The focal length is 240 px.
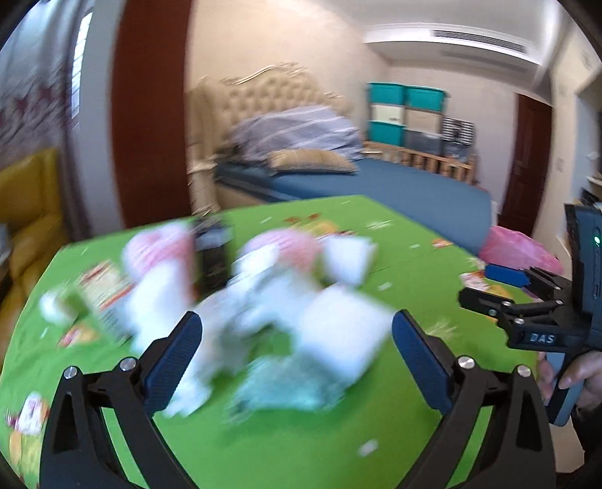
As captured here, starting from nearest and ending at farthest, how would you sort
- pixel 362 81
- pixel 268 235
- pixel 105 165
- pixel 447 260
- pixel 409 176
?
1. pixel 268 235
2. pixel 447 260
3. pixel 105 165
4. pixel 409 176
5. pixel 362 81

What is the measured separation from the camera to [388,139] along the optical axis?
313.6 centimetres

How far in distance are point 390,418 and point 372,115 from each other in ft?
12.60

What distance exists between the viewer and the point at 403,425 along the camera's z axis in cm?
13.9

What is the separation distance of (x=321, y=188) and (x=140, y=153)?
85.5cm

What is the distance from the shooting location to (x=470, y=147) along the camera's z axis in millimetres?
2357

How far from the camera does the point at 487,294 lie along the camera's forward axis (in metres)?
0.15

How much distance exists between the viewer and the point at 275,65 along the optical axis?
6.183ft

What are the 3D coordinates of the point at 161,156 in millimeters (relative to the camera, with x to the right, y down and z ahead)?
(-447, -284, 634)

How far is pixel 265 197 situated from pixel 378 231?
3.679 feet

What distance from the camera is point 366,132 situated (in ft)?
11.08

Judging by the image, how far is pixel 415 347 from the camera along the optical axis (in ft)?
0.27

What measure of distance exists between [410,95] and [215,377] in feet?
11.99

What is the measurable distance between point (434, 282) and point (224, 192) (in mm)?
1729

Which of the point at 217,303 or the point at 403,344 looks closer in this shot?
the point at 403,344

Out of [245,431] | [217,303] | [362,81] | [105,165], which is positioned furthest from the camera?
[362,81]

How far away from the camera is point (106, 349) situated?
0.574ft

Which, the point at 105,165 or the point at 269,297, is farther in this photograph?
the point at 105,165

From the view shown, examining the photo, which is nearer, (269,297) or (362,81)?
(269,297)

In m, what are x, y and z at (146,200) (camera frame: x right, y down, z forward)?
(-0.502, -0.144, 0.649)

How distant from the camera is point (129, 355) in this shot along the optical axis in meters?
0.18

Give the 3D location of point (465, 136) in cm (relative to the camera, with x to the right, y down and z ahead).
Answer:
(212.2, -139.7, 231.2)

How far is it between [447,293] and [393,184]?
4.020 feet
